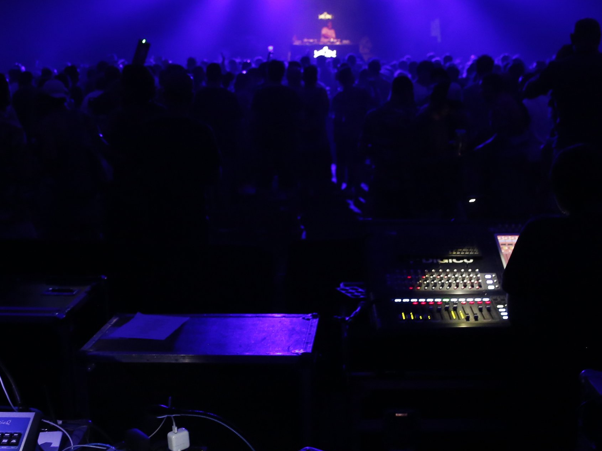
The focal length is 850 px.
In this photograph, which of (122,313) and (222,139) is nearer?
(122,313)

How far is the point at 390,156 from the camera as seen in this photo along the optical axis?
20.3 ft

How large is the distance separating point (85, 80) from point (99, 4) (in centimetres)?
620

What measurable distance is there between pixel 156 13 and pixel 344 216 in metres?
12.0

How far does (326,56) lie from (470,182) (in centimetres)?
1189

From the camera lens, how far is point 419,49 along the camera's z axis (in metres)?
19.8

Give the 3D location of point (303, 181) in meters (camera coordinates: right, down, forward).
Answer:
(0.03, -0.40, 7.82)

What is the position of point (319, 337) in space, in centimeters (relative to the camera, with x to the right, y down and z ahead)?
(7, 40, 299)

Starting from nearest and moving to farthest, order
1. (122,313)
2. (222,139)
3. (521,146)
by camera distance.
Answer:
1. (122,313)
2. (521,146)
3. (222,139)

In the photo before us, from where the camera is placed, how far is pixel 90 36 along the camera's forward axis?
58.3 feet

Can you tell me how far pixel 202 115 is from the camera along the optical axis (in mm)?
7120

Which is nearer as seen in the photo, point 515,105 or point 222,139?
point 515,105

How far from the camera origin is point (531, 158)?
18.6 feet

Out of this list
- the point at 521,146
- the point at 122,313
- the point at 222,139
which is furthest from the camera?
the point at 222,139

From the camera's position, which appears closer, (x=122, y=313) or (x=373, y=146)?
(x=122, y=313)

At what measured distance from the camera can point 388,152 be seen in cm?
619

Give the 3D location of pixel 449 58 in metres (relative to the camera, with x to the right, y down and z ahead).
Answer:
(2.11, -2.36, 12.34)

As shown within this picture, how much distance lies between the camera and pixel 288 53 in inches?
774

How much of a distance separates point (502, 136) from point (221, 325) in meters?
3.47

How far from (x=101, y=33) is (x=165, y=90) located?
13.8 m

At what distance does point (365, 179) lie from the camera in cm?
838

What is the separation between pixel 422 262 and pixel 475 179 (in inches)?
116

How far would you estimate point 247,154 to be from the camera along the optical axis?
7.44 metres
